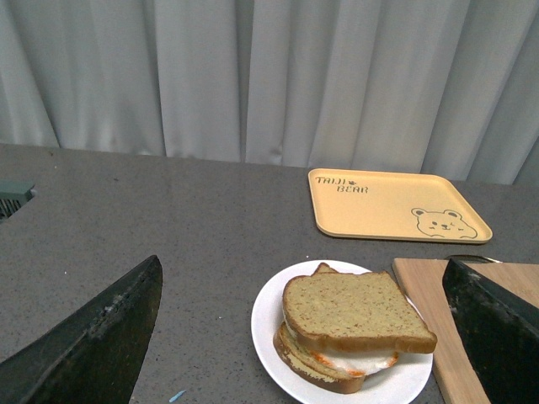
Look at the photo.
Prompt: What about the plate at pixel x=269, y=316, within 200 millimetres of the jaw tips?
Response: no

